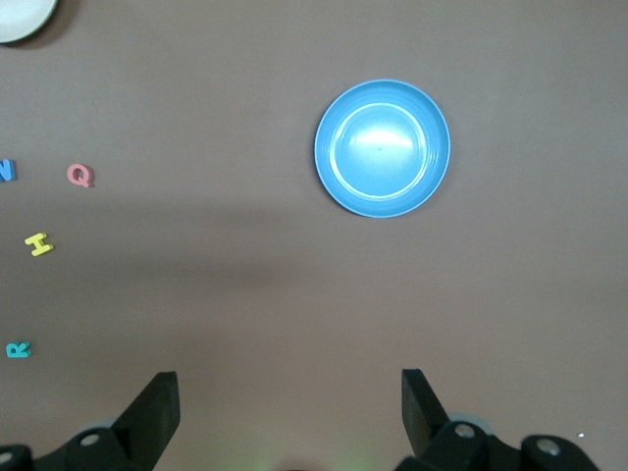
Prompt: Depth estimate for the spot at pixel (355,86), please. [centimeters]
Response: Close to 53.2 cm.

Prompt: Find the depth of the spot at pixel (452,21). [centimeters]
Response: Its depth is about 53.9 cm.

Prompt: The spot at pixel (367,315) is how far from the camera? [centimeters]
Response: Approximately 62.4 cm.

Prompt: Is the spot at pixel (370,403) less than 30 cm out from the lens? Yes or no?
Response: No

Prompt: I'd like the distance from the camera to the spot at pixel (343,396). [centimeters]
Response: That's 65.3 cm.

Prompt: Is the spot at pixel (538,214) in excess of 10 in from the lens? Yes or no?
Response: Yes

